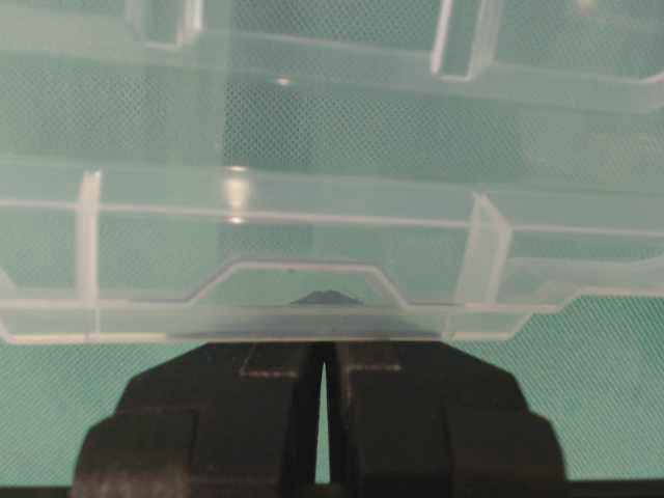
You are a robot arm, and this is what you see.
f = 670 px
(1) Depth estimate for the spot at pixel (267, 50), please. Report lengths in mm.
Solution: About 175 mm from the camera.
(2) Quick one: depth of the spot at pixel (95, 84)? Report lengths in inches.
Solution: Roughly 7.0 in from the viewpoint.
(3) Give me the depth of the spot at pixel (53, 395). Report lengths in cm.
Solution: The camera is 20.6 cm from the spot at pixel (53, 395).
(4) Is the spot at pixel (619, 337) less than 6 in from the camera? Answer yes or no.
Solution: No
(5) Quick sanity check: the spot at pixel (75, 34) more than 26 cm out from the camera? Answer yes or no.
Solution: No
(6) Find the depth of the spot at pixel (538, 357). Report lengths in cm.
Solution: It's about 20.6 cm away.
